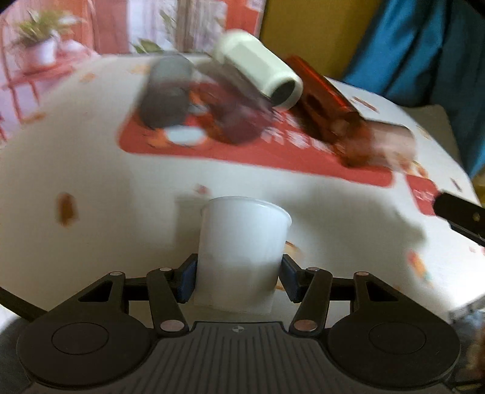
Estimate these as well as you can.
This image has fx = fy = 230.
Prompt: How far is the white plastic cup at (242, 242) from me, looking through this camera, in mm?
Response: ~118mm.

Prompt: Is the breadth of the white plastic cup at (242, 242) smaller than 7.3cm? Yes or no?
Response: Yes.

